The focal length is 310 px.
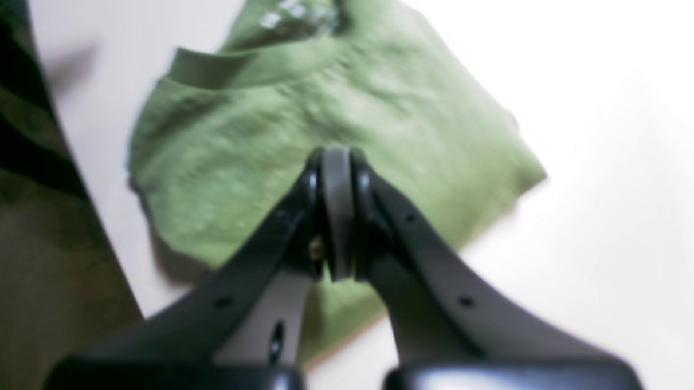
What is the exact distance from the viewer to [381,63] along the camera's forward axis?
15.8 cm

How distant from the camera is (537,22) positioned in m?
0.232

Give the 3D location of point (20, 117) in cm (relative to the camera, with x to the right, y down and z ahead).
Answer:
(-98.5, -23.3, 93.3)

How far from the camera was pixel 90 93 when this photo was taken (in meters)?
0.229

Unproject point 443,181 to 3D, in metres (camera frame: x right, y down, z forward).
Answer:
(0.047, -0.007, 0.153)

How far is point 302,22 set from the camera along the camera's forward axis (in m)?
0.166

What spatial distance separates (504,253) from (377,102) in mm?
123

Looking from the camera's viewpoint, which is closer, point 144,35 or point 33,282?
point 144,35

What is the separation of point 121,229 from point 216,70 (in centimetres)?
12.5

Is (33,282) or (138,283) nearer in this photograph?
(138,283)

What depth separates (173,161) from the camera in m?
0.174

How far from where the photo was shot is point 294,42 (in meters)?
0.165

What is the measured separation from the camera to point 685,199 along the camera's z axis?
0.200 metres

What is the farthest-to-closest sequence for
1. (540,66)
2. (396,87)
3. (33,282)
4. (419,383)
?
(33,282)
(540,66)
(396,87)
(419,383)

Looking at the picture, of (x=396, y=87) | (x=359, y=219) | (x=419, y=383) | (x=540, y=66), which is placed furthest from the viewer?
(x=540, y=66)

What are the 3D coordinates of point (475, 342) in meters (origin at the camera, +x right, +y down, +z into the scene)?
(0.019, 0.022, 0.047)

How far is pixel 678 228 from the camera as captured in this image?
0.195 m

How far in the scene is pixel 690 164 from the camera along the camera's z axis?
20.5 centimetres

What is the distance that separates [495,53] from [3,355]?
1.330 m

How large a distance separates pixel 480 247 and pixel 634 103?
153mm

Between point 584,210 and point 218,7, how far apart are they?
300 millimetres

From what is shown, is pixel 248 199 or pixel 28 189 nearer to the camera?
pixel 248 199

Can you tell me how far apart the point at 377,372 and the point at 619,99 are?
245mm
